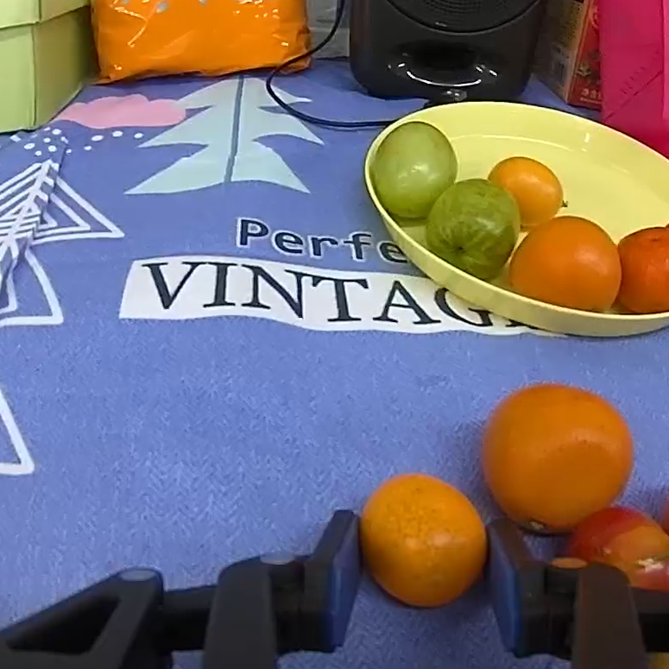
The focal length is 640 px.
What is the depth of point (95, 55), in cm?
36.7
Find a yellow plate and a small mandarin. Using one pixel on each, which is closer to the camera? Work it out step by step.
Yellow plate: at (641, 171), depth ~ 34.6 cm
Small mandarin: at (420, 539), depth ~ 13.7 cm
Depths: 13.7 < 34.6
Closer to the camera: small mandarin
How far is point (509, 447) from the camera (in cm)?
16.9
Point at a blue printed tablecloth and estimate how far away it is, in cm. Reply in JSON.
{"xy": [71, 412], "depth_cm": 17.9}
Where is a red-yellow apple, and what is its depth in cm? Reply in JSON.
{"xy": [626, 547], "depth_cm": 14.9}
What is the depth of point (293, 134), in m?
0.333
